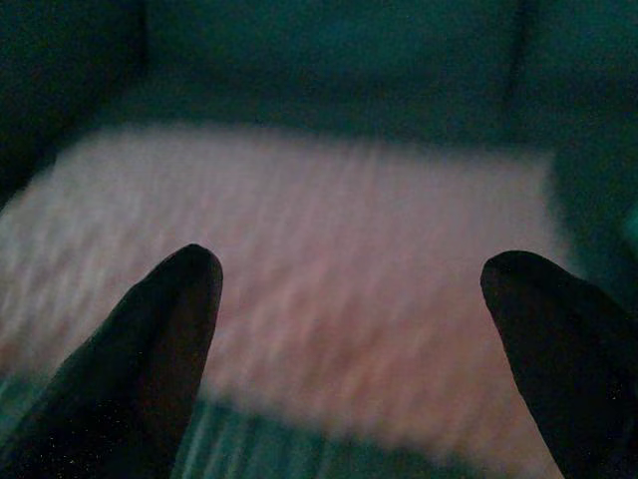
Prompt: Please give distance of the spot at pixel <590, 231> from the spot at pixel <179, 100>. Report lengths in mm.
Response: 448 millimetres

Prompt: Please give distance of the spot at pixel <45, 174> from the spot at pixel <202, 332>. Report lengths in mm.
Response: 293 millimetres

Prompt: Please give distance of the spot at pixel <148, 332> from the spot at pixel <613, 183>. Report lengths in mm.
Response: 418 millimetres

Prompt: Is the spot at pixel <613, 183> more in the foreground than the spot at pixel <45, 174>? Write 1 for yes and 0 for no.
Response: 0

Prompt: From the camera's point of view, which is nearer: the spot at pixel <148, 332> or the spot at pixel <202, 332>?
Response: the spot at pixel <148, 332>

